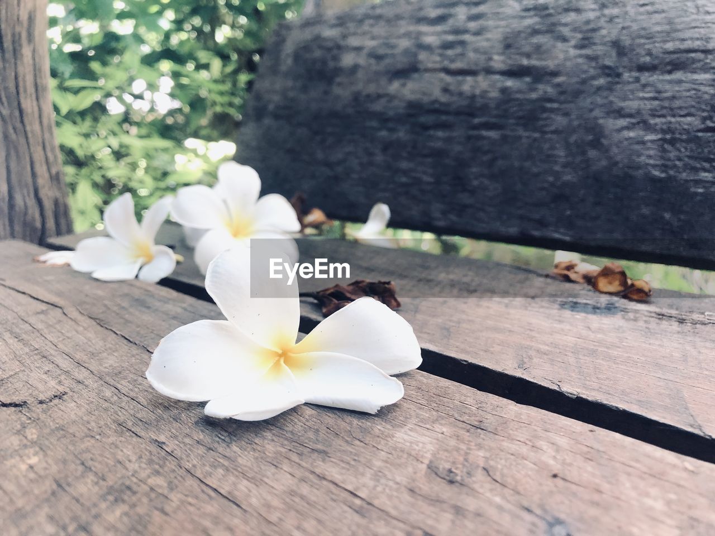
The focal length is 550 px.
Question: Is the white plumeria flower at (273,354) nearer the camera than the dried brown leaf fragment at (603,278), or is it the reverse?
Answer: Looking at the white plumeria flower at (273,354) and the dried brown leaf fragment at (603,278), the camera sits closer to the white plumeria flower.

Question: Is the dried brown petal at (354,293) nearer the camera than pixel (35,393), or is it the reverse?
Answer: Looking at the dried brown petal at (354,293) and pixel (35,393), the camera sits closer to pixel (35,393).

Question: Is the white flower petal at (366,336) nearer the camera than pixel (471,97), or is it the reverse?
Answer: Looking at the white flower petal at (366,336) and pixel (471,97), the camera sits closer to the white flower petal at (366,336).

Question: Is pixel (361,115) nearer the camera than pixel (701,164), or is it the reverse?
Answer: Looking at pixel (361,115) and pixel (701,164), the camera sits closer to pixel (701,164).

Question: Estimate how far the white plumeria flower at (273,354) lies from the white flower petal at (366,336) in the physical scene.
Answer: A string stretched from the white flower petal at (366,336) to the white plumeria flower at (273,354) would measure 27 mm.

